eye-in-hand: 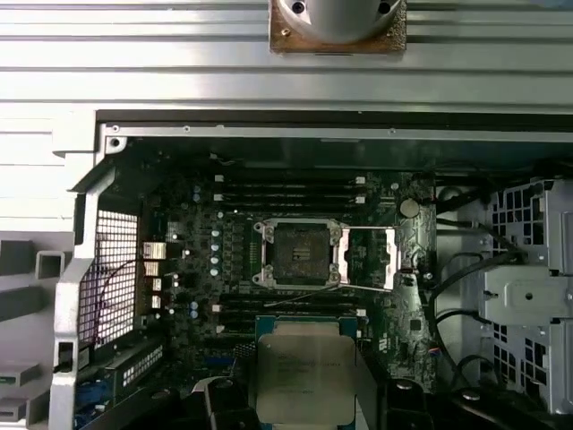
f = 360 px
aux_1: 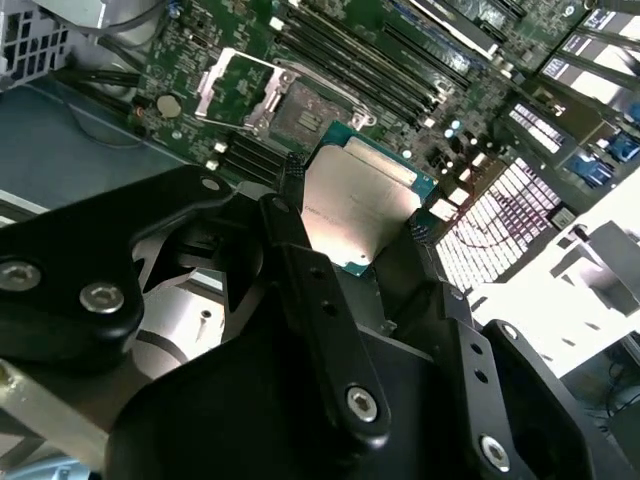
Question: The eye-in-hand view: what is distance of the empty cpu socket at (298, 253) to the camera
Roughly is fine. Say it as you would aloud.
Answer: Fifteen inches.

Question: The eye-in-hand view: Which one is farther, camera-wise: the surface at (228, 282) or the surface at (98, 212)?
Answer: The surface at (228, 282).

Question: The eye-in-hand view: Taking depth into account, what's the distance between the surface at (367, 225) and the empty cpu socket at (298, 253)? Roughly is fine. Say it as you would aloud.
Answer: Three inches.

